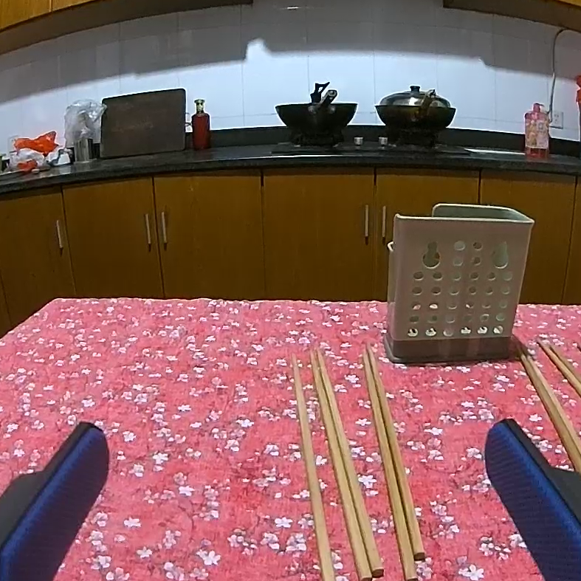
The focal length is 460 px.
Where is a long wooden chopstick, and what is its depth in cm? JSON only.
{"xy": [578, 384], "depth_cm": 36.7}
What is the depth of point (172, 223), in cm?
154.2
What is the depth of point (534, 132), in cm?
182.1
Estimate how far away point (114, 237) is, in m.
1.560
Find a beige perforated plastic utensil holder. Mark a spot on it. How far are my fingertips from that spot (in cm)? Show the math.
Where the fingertips would meet: pixel (298, 419), depth ~ 13.1 cm
Beige perforated plastic utensil holder: pixel (458, 260), depth ~ 39.5 cm
Ahead = object depth - fingertip depth = 39.5 - 13.1 = 26.4 cm
Right of the fingertips ~ 14.6 cm
Down from the fingertips ~ -7.1 cm
Total distance = sqrt(ahead**2 + right**2 + down**2) = sqrt(26.4**2 + 14.6**2 + (-7.1)**2) = 31.0 cm
